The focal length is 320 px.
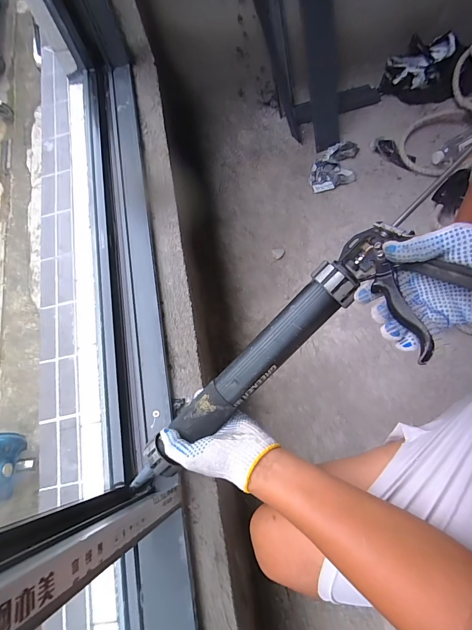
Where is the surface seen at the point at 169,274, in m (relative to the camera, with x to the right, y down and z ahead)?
(-0.136, -0.083, 0.679)

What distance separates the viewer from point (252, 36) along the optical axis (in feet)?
3.15

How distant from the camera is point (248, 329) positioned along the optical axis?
2.784 feet

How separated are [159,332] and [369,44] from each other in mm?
1062

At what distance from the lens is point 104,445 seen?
564 millimetres

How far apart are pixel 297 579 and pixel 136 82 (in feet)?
3.62

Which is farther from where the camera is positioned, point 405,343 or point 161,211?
point 161,211

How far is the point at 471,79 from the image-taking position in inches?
38.10

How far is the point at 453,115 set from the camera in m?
0.96

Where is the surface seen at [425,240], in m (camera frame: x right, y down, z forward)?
(0.200, -0.077, 0.334)

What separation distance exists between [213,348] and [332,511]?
0.51 meters

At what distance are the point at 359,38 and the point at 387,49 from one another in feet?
0.41

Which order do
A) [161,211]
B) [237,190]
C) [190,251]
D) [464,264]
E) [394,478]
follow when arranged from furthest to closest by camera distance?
[237,190]
[190,251]
[161,211]
[394,478]
[464,264]

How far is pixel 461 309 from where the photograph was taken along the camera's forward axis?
34.1 centimetres

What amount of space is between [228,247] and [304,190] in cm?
29.2

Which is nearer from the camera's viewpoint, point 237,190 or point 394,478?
point 394,478

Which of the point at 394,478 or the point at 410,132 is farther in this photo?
the point at 410,132

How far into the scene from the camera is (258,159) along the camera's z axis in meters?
1.03

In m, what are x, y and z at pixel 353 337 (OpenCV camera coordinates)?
(0.305, 0.059, 0.821)

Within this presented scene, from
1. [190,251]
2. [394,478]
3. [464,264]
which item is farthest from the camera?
[190,251]

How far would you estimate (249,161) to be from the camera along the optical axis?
102.6 cm

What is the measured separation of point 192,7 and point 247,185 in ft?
1.48

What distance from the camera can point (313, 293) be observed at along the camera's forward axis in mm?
410
